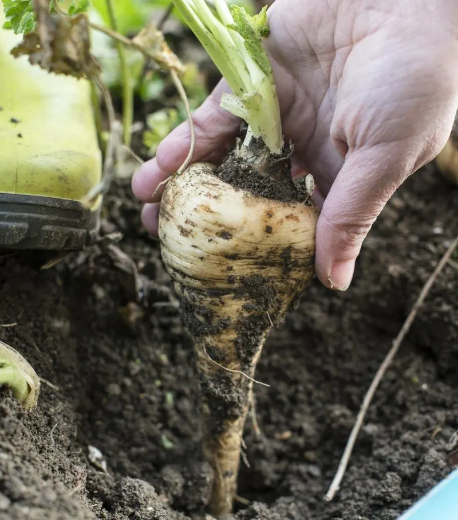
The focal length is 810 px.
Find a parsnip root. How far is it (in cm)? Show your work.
Position in the image: (231, 294)
Opposite edges: (225, 512), (233, 188)
Size in the image = √((233 − 225)² + (512 − 188)²) = 324 px
Actual size ≈ 17.5 cm
Depth = focal length × actual size ÷ size in the image = 810 × 17.5 ÷ 324 = 43.8 cm
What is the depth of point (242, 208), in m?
0.418
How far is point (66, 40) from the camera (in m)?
0.408
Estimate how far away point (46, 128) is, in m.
0.487
